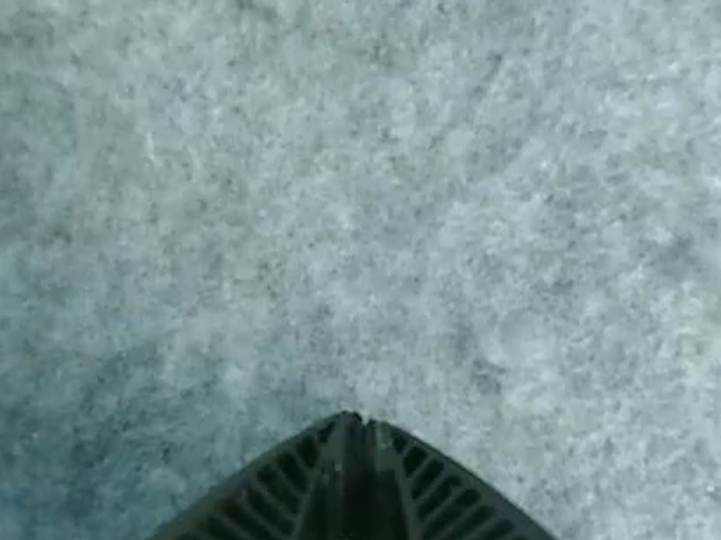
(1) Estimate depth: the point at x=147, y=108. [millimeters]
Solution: Around 150 mm.
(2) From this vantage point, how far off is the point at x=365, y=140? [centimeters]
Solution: Around 14.5 cm.
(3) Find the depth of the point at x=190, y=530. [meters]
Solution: Around 0.096 m.
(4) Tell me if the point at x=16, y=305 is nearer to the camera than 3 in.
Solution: No.
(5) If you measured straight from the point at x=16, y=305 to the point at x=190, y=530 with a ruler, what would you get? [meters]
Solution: Around 0.069 m.
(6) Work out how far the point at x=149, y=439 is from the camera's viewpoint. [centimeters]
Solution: Around 14.0 cm.
